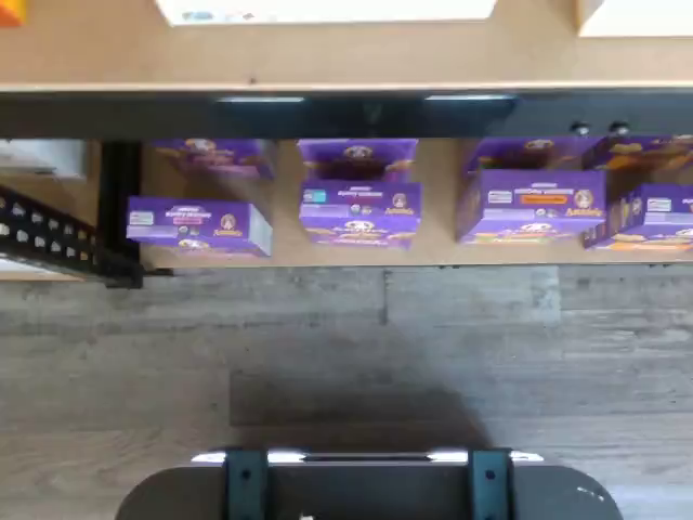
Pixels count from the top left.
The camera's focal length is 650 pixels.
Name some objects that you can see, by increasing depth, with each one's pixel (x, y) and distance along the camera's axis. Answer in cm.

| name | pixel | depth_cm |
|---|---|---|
| purple snack box | [499, 206] | 76.1 |
| purple snack box | [332, 212] | 76.1 |
| purple snack box | [207, 226] | 76.5 |
| purple snack box | [652, 217] | 77.3 |
| purple snack box | [360, 159] | 83.6 |
| purple snack box | [560, 153] | 83.6 |
| purple snack box | [640, 155] | 87.3 |
| purple snack box | [240, 158] | 88.6 |
| white box | [61, 158] | 89.6 |

